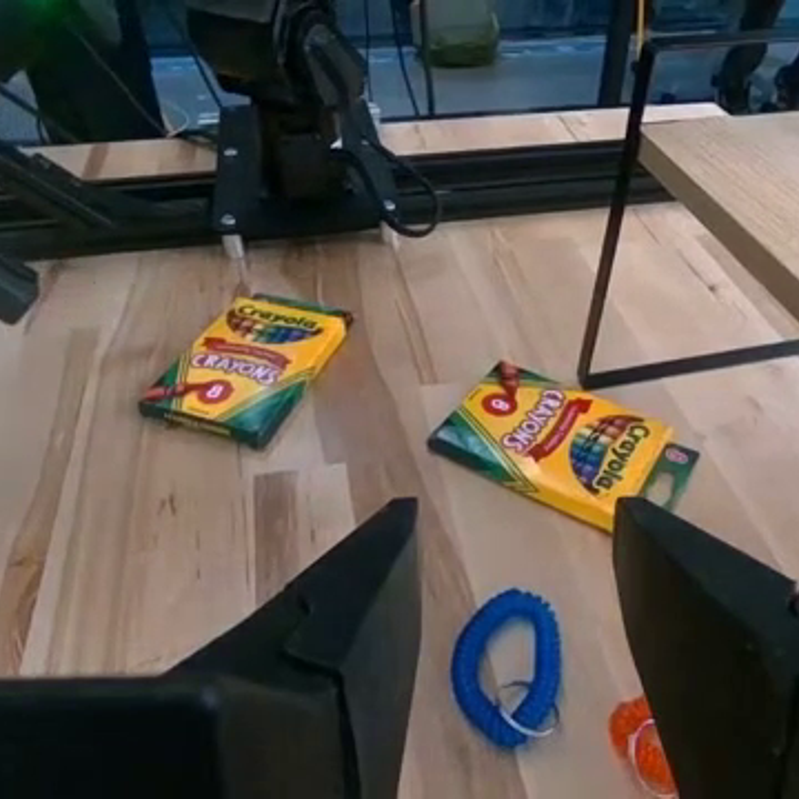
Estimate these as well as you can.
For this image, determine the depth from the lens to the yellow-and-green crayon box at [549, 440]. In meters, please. 0.349 meters
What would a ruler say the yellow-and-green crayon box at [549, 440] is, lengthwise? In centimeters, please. 11.5 centimeters
